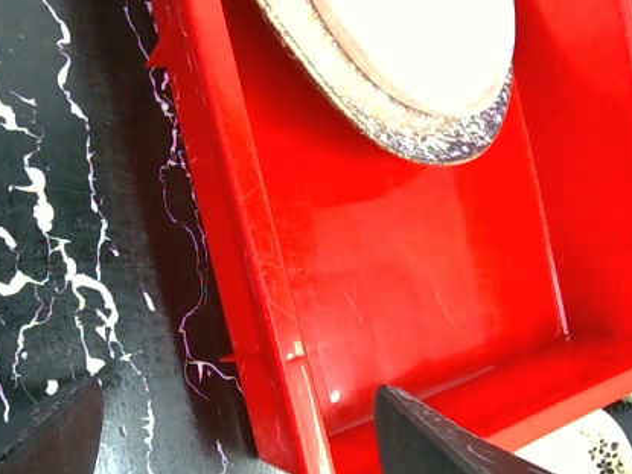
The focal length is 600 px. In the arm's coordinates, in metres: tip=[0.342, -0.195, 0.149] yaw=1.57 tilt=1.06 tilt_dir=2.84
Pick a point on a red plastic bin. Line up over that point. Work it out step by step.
Red plastic bin: pixel (506, 285)
Spot straight below the gripper: (102, 394)
Error right in the image ≈ 0.263 m
Error up in the image ≈ 0.073 m
Image right, in the arm's axes = (cos(yaw), sin(yaw)) = (cos(1.57), sin(1.57)) = (0.001, 1.000)
Image up, in the arm's axes = (-sin(yaw), cos(yaw)) = (-1.000, 0.001)
Move = error right × image right + error up × image up = 0.263 × (0.001, 1.000) + 0.073 × (-1.000, 0.001) = (-0.073, 0.263) m
Goal = tip + move = (0.342, -0.195) + (-0.073, 0.263) = (0.269, 0.068) m
Distance to move = √((-0.073)² + 0.263²) = 0.273 m
Lined up to begin with (within 0.02 m)? 0.273 ≥ 0.02, so no
